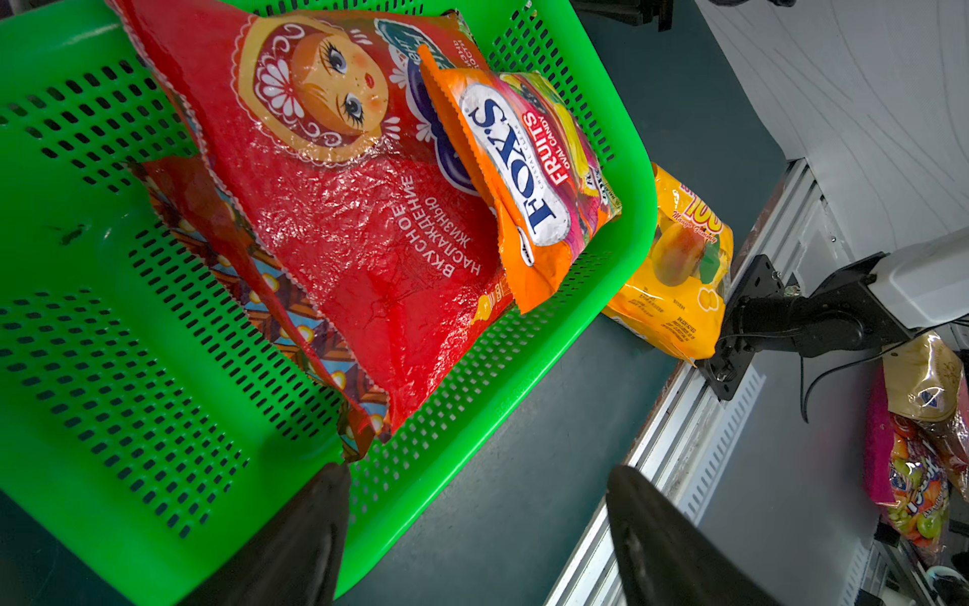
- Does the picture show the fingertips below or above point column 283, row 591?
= above
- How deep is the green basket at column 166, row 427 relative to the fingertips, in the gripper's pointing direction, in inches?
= 2.7
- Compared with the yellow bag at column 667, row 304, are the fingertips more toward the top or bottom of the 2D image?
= bottom
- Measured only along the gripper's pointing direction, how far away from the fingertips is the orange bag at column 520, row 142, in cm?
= 15.4
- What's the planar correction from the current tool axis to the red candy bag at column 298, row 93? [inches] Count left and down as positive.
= +3.4, -3.7
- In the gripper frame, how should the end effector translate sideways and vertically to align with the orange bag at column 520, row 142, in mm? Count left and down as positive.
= -24, -72
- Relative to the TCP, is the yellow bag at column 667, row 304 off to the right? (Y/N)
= Y
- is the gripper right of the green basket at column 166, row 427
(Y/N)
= Y
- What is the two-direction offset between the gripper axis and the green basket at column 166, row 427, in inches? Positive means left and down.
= +6.6, +2.1
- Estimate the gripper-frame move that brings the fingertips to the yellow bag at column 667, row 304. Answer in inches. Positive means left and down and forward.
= -6.6, +2.2, +7.9
